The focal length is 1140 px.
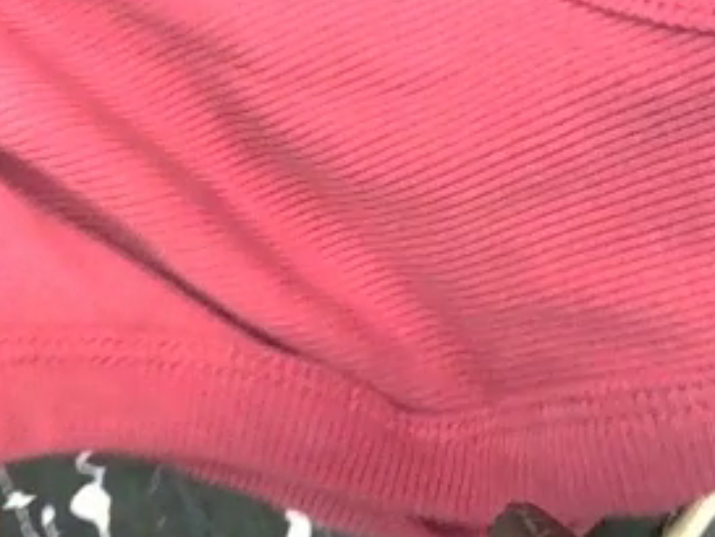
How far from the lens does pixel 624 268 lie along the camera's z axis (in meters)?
0.149

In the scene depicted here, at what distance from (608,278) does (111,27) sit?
84 mm

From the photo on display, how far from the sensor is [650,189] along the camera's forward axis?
145 mm

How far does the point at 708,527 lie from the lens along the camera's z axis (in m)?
0.180

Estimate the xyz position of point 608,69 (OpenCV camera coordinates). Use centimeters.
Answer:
(3.0, -2.4, 14.4)

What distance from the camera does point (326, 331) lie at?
176 millimetres

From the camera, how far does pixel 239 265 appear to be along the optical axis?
0.578 ft

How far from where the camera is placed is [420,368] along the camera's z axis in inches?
6.84

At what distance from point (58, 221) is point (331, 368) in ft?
0.158

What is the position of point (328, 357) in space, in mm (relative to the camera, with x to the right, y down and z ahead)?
(-5, 14, 177)

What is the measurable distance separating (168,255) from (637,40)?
7.5cm

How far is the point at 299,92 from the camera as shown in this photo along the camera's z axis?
16.4 centimetres

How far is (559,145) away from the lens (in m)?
0.148

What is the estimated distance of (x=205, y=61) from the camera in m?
0.169

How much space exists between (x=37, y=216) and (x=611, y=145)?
87 mm

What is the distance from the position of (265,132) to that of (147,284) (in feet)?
0.099

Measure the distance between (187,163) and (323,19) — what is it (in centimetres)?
3.1

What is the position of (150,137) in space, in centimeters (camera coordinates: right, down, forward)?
(-3.2, -2.0, 17.5)
